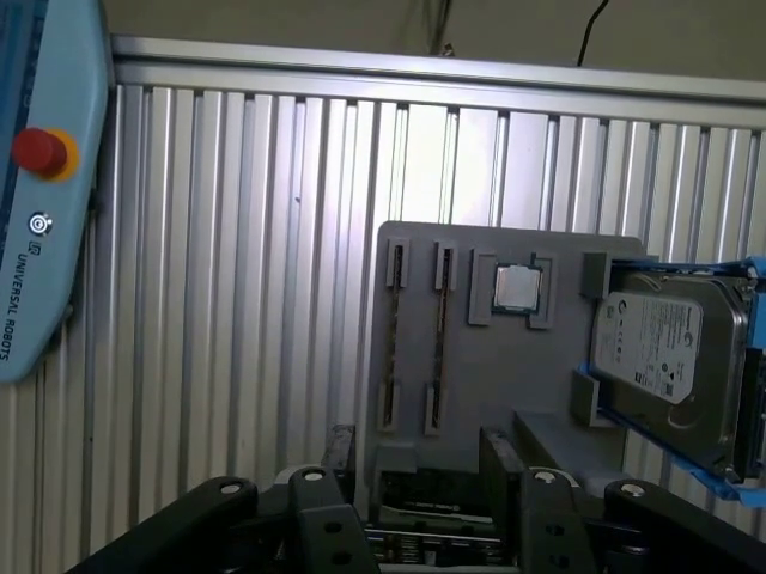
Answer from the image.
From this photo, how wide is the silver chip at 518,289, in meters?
approx. 0.034 meters
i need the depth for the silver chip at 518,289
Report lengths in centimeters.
approx. 35.5 centimeters
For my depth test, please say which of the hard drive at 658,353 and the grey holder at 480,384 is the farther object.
the grey holder
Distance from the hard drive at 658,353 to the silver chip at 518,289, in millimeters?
approx. 105 millimeters
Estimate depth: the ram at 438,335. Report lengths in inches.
approx. 14.5 inches
